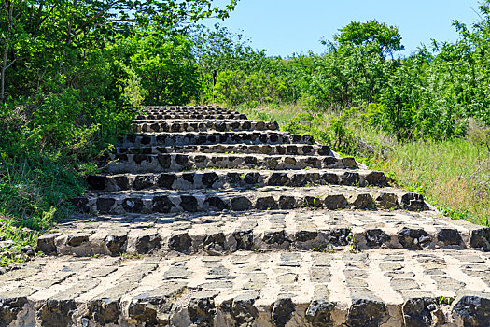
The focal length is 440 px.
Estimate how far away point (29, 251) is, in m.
3.852
